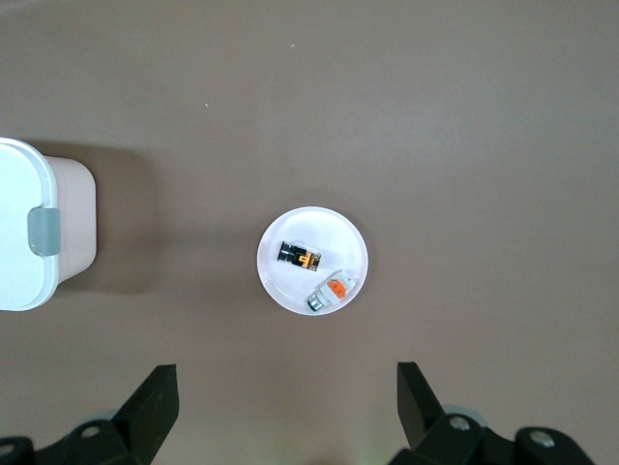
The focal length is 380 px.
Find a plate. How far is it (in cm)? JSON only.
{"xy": [319, 230], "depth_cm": 62.9}
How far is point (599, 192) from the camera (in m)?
0.593
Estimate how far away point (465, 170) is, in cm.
60.1
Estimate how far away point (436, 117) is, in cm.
59.1
